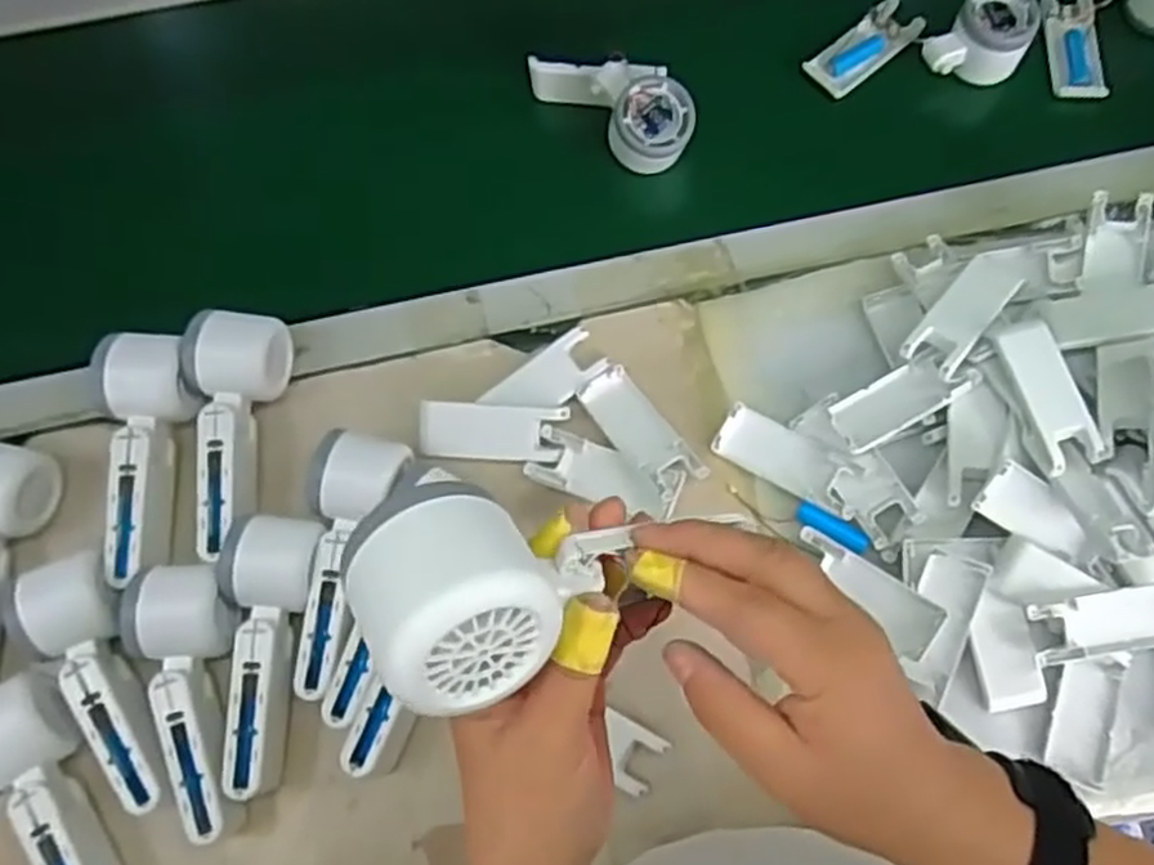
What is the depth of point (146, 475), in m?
0.582
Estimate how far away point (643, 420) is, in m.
0.633
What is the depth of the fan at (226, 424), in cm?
60.9
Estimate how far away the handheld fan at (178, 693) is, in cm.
56.4
